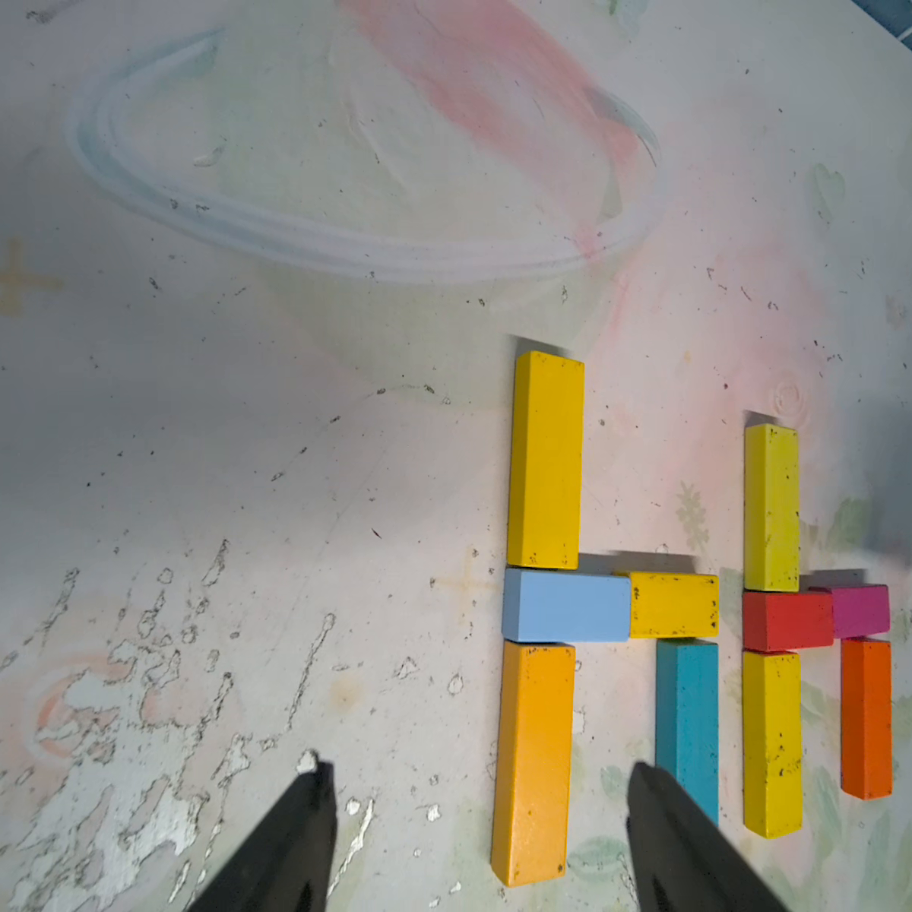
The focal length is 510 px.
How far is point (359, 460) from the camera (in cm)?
20.6
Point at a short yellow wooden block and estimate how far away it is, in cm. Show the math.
Location: (545, 495)
Opposite edges: (542, 568), (551, 355)
Span in the image = sqrt((551 - 542)^2 + (568 - 355)^2) = 213 px
Real span: about 8.9 cm
Distance from the camera = focal length * real span / span in the image = 510 * 8.9 / 213 = 21.3 cm
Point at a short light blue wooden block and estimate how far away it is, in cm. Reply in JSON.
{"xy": [560, 606], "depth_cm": 22.4}
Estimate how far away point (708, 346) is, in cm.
29.3
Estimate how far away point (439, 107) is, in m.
0.229
